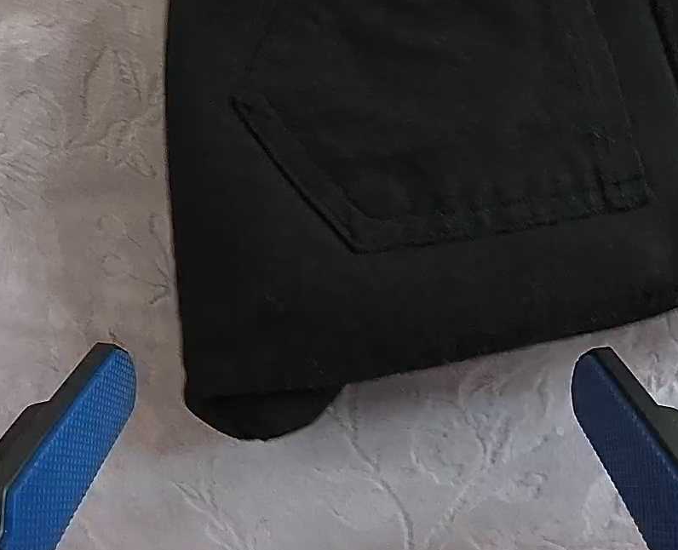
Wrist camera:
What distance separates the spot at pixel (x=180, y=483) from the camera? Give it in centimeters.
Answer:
21.9 centimeters
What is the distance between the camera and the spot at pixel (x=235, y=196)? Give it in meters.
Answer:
0.148 meters
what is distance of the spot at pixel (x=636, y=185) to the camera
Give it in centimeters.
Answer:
14.3 centimeters
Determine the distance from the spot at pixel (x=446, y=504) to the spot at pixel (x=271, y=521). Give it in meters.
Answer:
0.075 meters
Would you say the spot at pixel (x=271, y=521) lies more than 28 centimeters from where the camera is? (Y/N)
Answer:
N
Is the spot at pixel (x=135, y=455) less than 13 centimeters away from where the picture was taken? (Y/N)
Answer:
N
